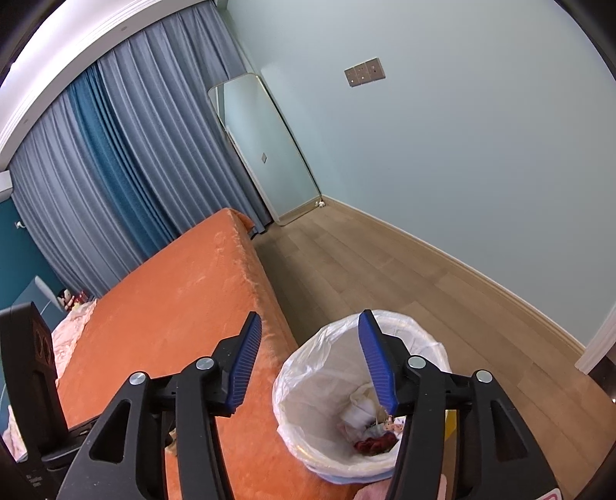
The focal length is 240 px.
What's the distance from my viewpoint to the surface at (205,267)? Around 34.9 in.
What's the distance from my viewpoint to the surface at (103,245)? Around 64.1 in.
What's the distance from my viewpoint to the surface at (180,141)? Around 63.1 in.
What's the distance from my viewpoint to the surface at (365,178)? Around 52.5 in.
What's the distance from my viewpoint to the surface at (375,157)? Around 43.9 in.
What's the distance from my viewpoint to the surface at (427,175)? Around 33.8 in.
